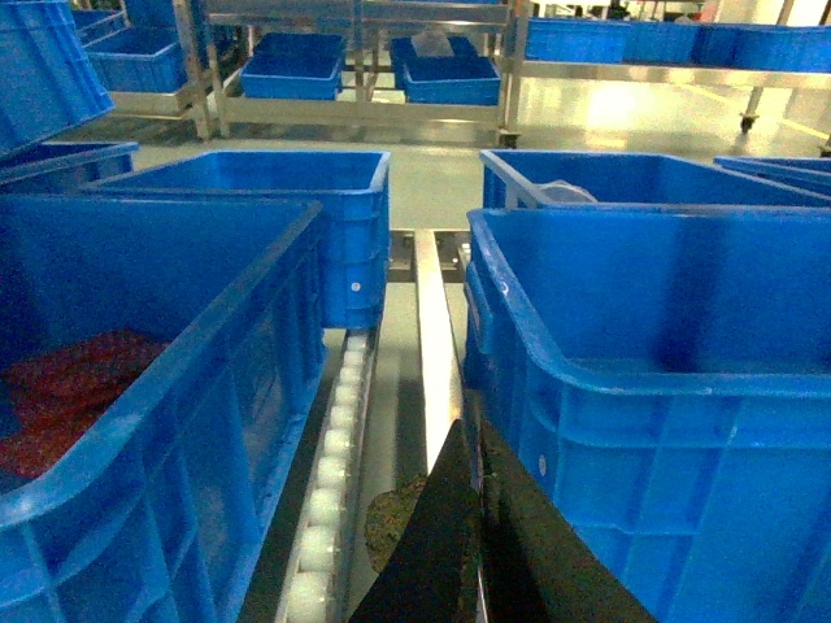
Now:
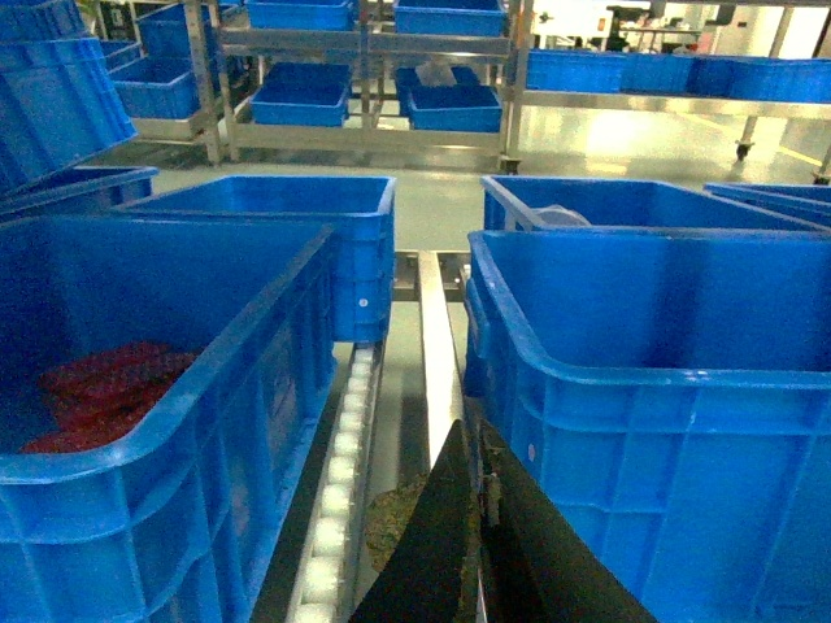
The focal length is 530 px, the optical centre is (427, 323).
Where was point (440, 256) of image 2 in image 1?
[437, 234]
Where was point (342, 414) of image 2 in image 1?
[333, 408]
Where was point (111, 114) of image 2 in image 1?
[84, 85]
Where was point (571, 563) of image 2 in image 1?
on the gripper
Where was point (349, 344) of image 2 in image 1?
[341, 331]
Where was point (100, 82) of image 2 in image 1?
[71, 49]
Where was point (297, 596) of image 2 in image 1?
[282, 615]
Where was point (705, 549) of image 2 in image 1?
[738, 572]
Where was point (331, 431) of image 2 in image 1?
[321, 427]
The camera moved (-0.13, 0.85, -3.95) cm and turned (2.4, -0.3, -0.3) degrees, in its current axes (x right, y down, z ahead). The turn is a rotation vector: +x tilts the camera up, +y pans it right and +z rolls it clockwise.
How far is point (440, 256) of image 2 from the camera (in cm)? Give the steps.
In image 1: (437, 234)
Lens distortion: small
Without the rotation = (437, 234) rotated by (-2.4, 0.3, 0.3) degrees = (440, 257)
Shift in y = 257 - 256 = 1 px, too small to triangulate
Depth ≈ 106.5 cm
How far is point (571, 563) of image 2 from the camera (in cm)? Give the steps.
In image 1: it moves with the camera, so can't triangulate
Depth ≈ 6.7 cm
